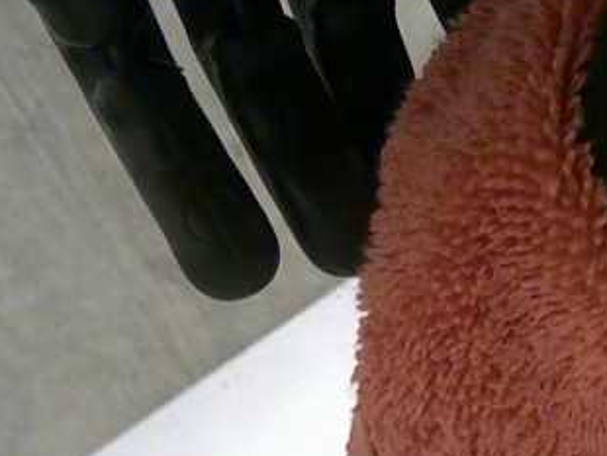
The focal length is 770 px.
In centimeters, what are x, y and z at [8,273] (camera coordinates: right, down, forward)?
(-23.5, 3.8, 66.7)

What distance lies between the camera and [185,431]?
0.621m

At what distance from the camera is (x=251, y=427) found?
0.559 meters

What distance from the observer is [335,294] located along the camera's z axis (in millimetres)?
761

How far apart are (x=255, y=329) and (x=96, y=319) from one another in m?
0.143

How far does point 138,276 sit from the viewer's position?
708 mm

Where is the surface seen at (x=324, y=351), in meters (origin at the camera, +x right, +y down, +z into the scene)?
(0.017, 0.100, 0.627)

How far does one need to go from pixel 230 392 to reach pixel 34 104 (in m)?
0.284

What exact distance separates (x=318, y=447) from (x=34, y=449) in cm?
30.8

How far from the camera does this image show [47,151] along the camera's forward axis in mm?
680

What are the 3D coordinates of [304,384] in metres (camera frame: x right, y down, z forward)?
(0.001, 0.118, 0.581)

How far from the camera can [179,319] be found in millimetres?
721

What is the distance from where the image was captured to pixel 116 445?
0.679 metres

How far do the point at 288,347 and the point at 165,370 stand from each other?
11.7 cm

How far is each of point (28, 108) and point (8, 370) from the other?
21.4 cm

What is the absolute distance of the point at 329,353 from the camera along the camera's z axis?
2.022 ft

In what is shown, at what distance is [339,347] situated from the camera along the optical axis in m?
0.620
